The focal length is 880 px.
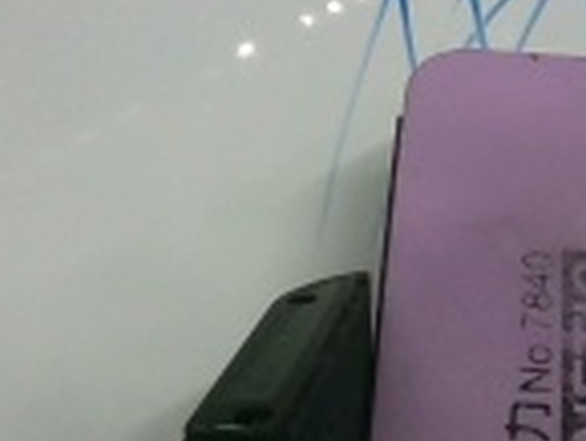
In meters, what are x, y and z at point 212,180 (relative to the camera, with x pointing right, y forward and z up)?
(-0.012, 0.152, 0.006)

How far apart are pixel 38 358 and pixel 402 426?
7.2 cm

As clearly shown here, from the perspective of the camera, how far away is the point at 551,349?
85 mm

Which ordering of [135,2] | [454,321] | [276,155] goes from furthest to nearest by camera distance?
[135,2]
[276,155]
[454,321]

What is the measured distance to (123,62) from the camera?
0.167 m

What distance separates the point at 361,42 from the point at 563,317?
0.089m

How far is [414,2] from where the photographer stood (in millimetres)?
168

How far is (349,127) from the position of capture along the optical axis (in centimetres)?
15.4

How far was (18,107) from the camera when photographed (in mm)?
165

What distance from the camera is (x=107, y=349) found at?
13.7 centimetres

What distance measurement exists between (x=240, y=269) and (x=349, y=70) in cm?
4.3

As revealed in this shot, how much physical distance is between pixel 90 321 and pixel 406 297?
0.212 ft

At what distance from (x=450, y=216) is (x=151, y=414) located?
58 mm

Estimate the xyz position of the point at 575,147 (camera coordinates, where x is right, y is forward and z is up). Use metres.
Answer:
(0.032, 0.098, 0.009)

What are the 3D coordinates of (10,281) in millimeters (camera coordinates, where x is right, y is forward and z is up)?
(-41, 146, -10)

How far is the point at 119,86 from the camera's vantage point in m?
0.164

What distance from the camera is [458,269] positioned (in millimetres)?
92

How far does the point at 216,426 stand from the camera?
0.071 metres

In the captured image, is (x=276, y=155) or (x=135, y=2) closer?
(x=276, y=155)

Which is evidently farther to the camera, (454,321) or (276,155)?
(276,155)

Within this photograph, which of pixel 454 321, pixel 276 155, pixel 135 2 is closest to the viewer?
pixel 454 321

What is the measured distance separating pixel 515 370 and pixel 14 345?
3.26 inches
